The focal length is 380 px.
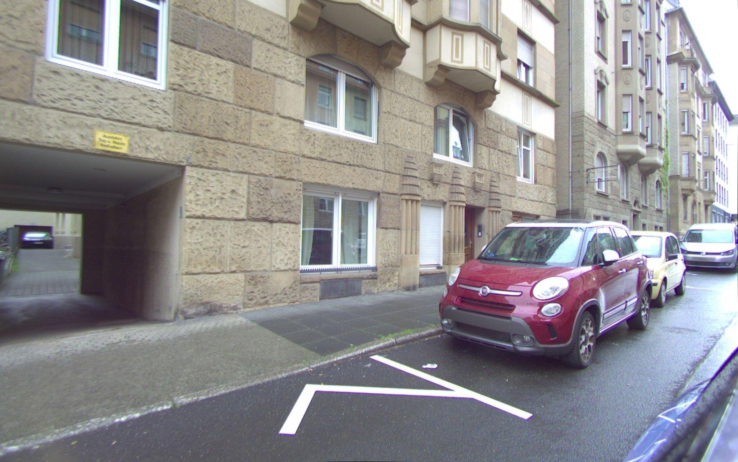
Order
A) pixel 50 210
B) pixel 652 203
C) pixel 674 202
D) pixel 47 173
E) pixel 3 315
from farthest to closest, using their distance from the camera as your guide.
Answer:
pixel 674 202 > pixel 652 203 > pixel 50 210 > pixel 3 315 > pixel 47 173

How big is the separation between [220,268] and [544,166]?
11.9 m

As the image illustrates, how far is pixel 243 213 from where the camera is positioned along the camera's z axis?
6.41 meters

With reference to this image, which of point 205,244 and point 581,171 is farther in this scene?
point 581,171

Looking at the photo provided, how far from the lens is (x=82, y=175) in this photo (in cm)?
727

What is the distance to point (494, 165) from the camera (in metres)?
11.7

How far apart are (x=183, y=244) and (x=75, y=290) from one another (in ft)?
33.6

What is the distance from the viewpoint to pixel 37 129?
186 inches

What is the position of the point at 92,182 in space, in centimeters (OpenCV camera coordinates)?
(-580, -91, 813)

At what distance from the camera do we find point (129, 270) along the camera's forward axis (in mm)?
9058

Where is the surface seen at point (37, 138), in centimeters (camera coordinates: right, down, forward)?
(-402, -105, 471)

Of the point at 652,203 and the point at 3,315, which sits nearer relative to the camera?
the point at 3,315

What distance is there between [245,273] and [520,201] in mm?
9596

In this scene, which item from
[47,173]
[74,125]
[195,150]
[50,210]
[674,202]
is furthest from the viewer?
[674,202]

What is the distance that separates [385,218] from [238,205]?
133 inches

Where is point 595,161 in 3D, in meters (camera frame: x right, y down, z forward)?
(10.49, -2.81, 17.25)

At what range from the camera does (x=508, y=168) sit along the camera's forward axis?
12234mm

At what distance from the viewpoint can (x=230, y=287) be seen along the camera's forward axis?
20.6 feet

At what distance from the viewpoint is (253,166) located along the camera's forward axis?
6583mm

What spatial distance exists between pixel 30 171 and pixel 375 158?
21.2 ft

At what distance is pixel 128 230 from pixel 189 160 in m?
4.81

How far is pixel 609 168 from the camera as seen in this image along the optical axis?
18630 mm

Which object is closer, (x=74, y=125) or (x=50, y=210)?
(x=74, y=125)
